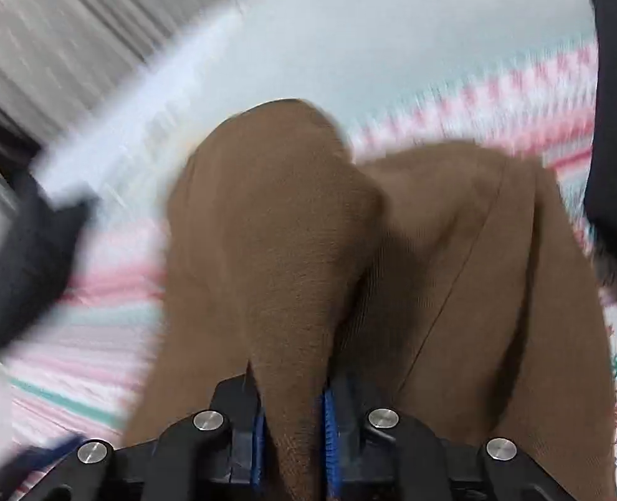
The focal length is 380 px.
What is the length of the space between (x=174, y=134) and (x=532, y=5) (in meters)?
0.615

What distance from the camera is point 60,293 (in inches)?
20.87

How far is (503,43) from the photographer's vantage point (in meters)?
0.347

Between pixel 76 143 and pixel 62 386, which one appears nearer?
pixel 62 386

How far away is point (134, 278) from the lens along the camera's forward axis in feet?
1.418

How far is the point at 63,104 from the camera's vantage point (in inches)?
63.31

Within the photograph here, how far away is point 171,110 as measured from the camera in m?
0.723

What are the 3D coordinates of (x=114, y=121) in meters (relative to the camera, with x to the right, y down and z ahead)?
(-0.570, -0.381, 0.976)

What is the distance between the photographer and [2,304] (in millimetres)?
500

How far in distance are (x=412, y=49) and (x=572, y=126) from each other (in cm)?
24.5

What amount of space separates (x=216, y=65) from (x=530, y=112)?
0.678 m

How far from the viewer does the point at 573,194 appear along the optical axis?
22.5cm

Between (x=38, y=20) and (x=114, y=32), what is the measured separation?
17.37 inches

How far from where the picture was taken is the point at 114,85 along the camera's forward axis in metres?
1.730

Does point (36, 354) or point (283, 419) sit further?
point (36, 354)

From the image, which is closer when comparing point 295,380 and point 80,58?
point 295,380

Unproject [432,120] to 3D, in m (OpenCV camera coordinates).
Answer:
(0.119, -0.123, 0.336)
